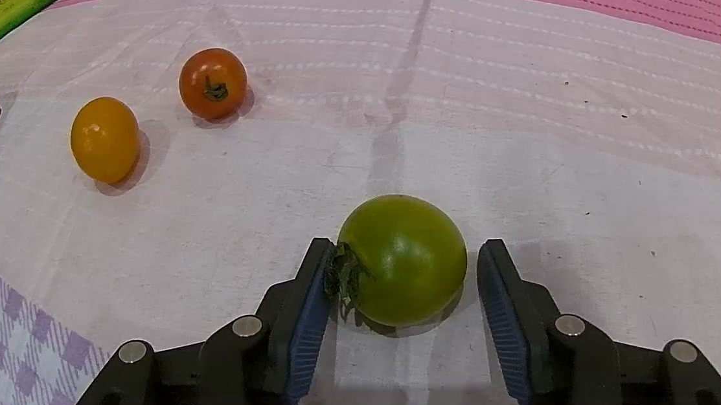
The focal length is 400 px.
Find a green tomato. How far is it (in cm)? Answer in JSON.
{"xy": [403, 270], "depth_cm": 9.4}
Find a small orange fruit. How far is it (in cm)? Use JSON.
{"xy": [104, 131], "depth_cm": 12.9}
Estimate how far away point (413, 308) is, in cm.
9.5
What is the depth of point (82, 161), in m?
0.127
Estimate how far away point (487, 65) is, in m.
0.187
